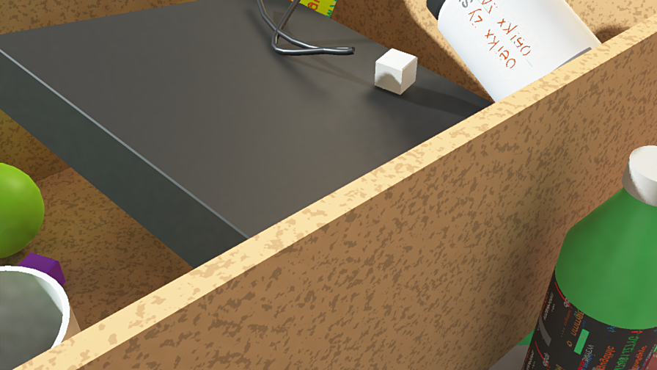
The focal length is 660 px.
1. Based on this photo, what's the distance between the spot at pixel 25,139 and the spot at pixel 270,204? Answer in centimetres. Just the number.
33.5
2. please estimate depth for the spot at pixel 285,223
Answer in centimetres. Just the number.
23.1
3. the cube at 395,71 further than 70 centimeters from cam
no
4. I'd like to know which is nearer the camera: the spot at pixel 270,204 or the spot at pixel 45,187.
spot at pixel 270,204
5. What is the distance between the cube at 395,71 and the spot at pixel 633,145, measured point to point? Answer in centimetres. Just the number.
16.0
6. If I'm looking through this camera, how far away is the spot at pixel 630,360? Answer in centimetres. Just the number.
34.4
